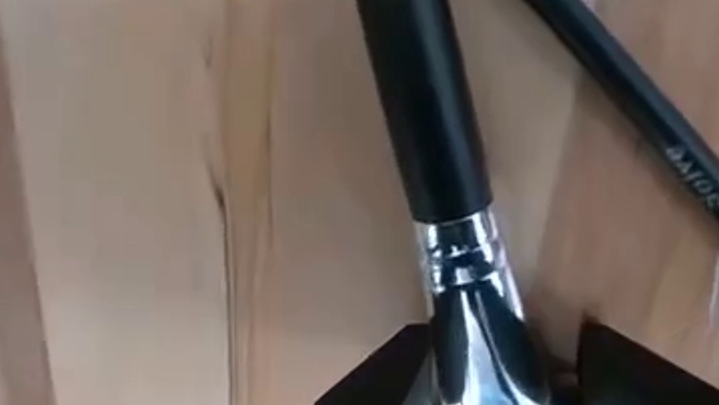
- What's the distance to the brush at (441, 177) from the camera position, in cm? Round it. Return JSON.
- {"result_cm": 9}
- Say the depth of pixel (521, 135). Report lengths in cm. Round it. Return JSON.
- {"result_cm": 9}
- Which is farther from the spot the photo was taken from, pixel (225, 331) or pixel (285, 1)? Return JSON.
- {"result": "pixel (225, 331)"}
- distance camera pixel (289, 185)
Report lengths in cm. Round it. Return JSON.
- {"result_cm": 10}
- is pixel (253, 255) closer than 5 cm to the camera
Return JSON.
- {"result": false}
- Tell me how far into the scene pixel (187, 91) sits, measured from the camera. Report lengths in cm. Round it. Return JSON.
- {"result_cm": 10}
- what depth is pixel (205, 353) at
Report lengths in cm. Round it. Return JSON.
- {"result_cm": 12}
